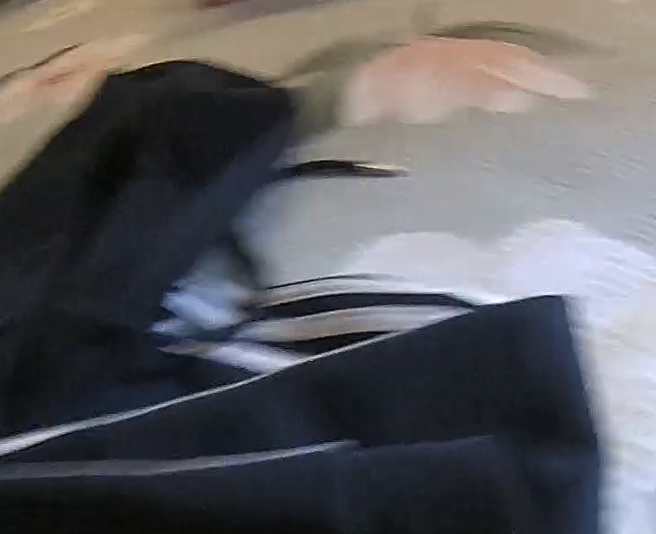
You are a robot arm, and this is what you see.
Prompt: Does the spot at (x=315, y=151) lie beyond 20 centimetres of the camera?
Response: Yes

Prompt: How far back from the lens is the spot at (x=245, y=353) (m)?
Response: 0.279 metres

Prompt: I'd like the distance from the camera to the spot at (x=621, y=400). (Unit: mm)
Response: 237 millimetres

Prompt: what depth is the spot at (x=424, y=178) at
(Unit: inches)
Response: 15.0 inches

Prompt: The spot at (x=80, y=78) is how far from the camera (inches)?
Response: 27.4 inches

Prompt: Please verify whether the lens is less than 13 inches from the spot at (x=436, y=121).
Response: No

